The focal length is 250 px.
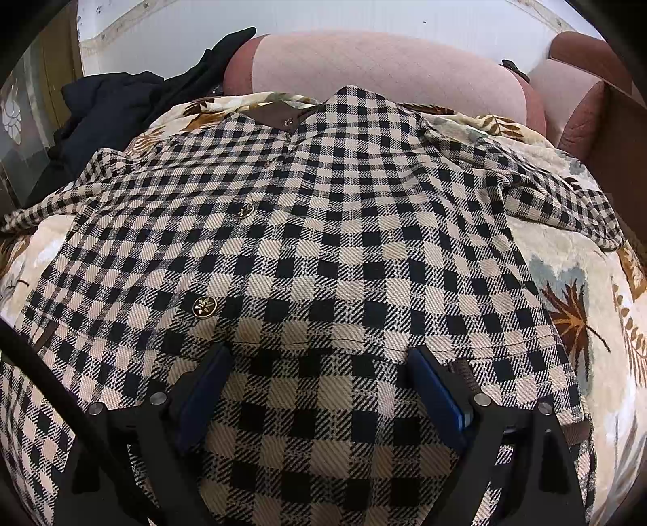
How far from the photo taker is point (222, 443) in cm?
8.0

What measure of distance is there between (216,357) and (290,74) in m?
0.534

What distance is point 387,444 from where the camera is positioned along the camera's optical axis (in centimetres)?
7.7

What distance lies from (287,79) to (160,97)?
28.0cm

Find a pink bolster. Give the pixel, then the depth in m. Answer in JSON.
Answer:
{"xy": [364, 69], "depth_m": 0.357}

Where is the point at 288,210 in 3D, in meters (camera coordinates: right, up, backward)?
(-0.023, 0.048, -0.173)

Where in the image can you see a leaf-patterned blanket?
(574, 308)

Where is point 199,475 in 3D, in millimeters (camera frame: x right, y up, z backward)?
(-50, -82, -69)

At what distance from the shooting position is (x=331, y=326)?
10.8 cm

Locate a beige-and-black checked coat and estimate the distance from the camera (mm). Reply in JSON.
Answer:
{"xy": [324, 251], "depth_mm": 145}

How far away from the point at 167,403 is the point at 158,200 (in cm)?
19.9

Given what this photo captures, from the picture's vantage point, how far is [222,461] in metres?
0.075

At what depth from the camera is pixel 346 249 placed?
0.146 m

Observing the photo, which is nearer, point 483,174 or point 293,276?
point 293,276

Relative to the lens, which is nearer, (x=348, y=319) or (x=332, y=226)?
(x=348, y=319)

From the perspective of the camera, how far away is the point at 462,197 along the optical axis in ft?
0.595

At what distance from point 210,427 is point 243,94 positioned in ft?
1.904

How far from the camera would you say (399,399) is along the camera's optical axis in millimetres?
91

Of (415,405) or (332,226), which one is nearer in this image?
(415,405)

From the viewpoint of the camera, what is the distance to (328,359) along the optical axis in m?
0.097
